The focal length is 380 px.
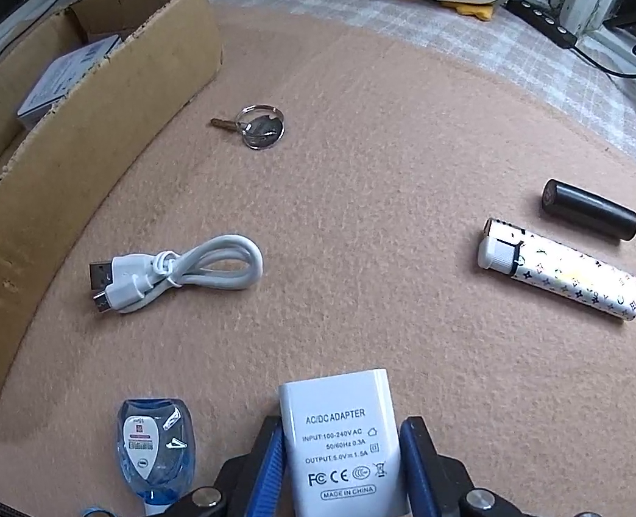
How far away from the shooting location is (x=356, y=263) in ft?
0.488

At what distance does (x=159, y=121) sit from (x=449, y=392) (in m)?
0.192

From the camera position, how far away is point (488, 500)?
2.48 inches

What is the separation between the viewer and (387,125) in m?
0.181

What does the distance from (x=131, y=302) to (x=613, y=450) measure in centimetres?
21.3

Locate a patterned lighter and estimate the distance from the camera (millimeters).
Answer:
(566, 279), 130 millimeters

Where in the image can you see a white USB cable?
[176,272]

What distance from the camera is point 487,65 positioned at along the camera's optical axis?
0.210 meters

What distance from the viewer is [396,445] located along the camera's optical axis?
9.7cm

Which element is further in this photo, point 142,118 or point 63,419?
point 142,118

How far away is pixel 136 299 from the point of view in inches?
5.45

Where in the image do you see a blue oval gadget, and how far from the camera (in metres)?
[155, 446], 0.107 metres

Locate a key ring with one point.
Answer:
(258, 126)

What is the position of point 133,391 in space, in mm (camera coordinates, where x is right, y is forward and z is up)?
(-76, 132, -50)

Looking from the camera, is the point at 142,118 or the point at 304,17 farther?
the point at 304,17

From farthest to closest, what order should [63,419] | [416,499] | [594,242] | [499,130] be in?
[499,130], [594,242], [63,419], [416,499]

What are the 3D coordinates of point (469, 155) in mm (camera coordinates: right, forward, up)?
(73, 171, 54)

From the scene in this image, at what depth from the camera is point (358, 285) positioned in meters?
0.145

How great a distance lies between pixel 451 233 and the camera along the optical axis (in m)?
0.152

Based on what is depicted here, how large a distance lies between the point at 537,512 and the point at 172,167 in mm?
226

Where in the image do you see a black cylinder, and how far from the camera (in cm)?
(591, 208), 14.2 cm

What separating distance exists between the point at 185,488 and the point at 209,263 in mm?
83
